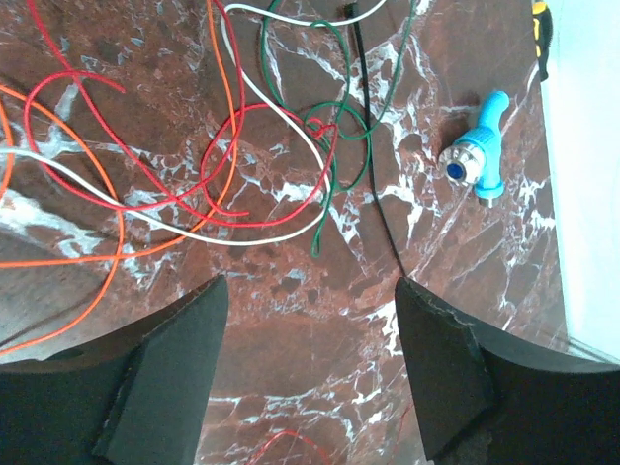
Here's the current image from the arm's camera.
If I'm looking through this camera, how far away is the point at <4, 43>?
152 mm
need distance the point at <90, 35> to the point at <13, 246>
100 mm
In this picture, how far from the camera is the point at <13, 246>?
174 mm
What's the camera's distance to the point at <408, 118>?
304 mm
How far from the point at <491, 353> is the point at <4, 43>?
200 mm
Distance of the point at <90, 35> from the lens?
168 mm
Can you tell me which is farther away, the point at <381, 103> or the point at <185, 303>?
the point at <381, 103>
